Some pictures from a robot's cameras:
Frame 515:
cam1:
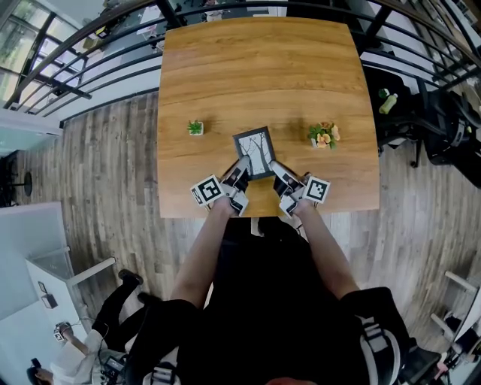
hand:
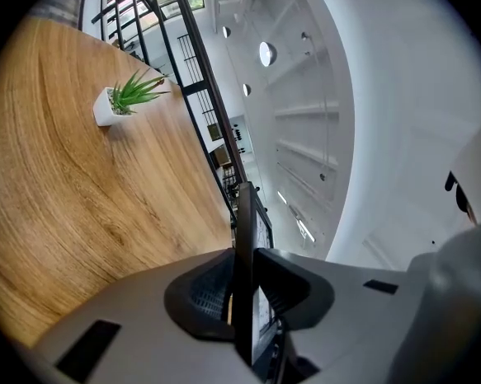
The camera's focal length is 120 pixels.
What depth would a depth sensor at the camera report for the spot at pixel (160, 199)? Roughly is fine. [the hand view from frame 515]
0.3 meters

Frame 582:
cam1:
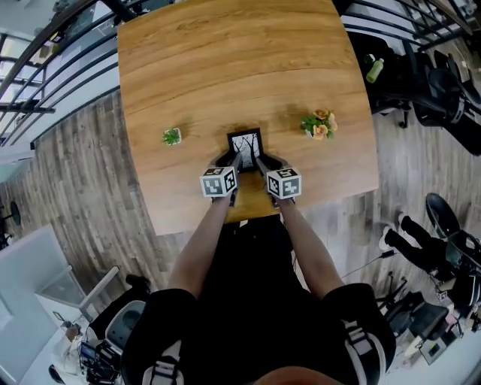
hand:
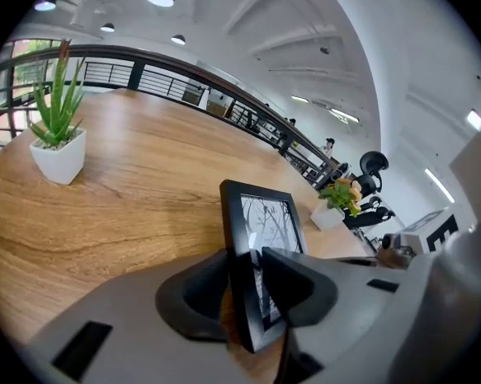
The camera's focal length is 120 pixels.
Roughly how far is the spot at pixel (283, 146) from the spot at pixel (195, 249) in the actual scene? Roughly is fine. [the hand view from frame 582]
1.2 meters

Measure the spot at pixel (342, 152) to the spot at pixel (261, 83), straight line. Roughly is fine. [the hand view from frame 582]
4.5 meters

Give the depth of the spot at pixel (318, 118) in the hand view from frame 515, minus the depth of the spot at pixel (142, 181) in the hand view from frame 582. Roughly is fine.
2.6 meters

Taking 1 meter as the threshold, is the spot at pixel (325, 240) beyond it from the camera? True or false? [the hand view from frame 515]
true

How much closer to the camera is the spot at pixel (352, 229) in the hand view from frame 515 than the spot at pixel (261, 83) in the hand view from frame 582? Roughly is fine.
2.5 meters

